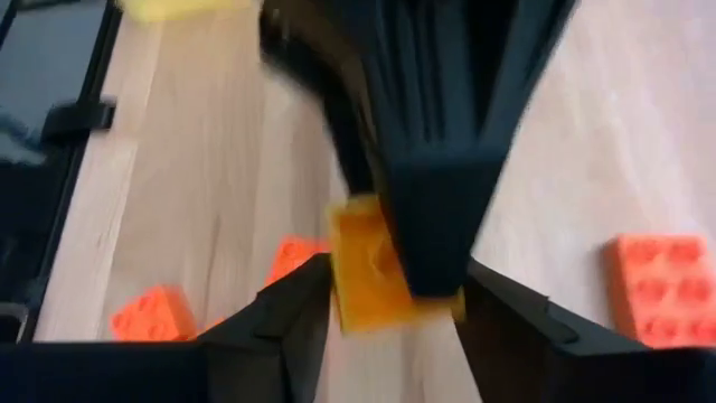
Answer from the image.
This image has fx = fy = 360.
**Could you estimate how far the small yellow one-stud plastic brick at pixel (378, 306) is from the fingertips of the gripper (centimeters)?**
2.3 cm

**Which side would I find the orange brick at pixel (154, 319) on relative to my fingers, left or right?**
Left

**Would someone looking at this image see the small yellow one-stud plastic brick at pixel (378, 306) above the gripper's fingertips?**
No

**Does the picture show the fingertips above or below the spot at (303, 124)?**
Below

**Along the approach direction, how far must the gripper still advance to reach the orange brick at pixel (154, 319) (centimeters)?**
5.8 cm

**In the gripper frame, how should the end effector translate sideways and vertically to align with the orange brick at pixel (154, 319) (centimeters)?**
Left 11.7 cm, down 6.7 cm

